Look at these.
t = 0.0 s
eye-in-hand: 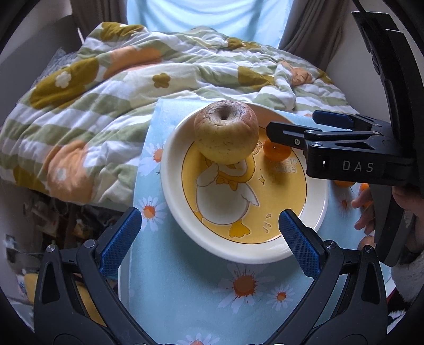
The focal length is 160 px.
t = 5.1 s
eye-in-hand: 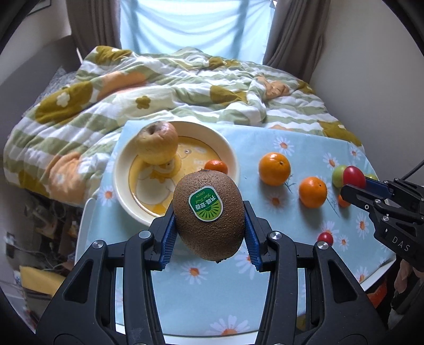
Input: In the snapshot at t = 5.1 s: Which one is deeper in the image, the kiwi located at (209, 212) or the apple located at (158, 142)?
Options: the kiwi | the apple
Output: the apple
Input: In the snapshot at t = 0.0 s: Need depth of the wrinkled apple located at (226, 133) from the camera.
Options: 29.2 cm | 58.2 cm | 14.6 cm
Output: 14.6 cm
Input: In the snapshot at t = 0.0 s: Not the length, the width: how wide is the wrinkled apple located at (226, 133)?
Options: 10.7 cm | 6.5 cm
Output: 6.5 cm
